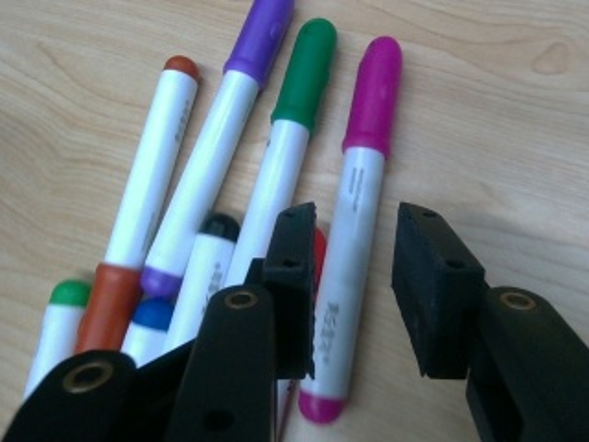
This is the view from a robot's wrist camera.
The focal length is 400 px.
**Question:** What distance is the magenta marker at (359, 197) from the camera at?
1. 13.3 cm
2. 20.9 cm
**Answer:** 1

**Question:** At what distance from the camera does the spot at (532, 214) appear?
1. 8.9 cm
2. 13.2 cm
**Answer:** 2

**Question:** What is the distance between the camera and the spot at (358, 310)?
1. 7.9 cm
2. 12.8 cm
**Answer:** 2

